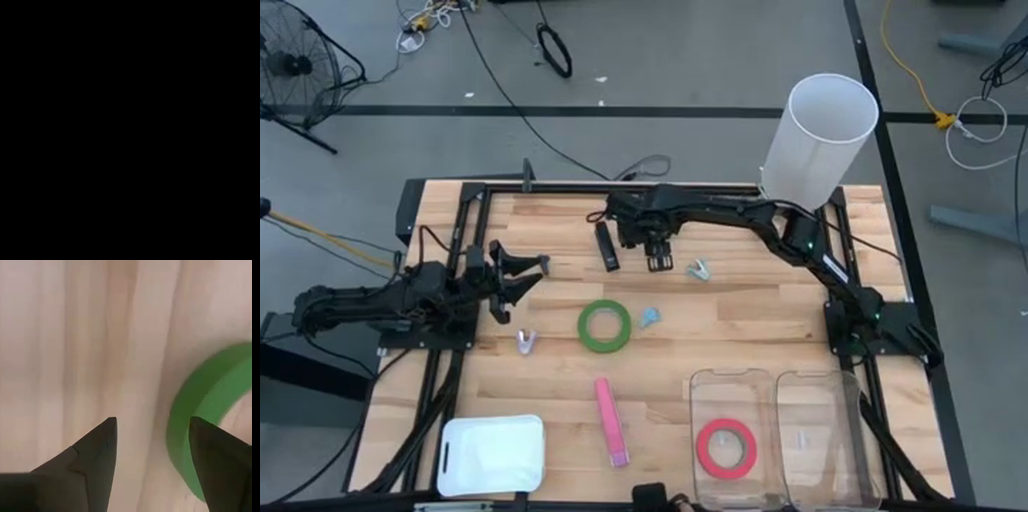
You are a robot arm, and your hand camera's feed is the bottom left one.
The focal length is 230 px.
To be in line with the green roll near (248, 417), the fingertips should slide 8 centimetres right.
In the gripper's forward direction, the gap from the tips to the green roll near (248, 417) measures 6 centimetres.
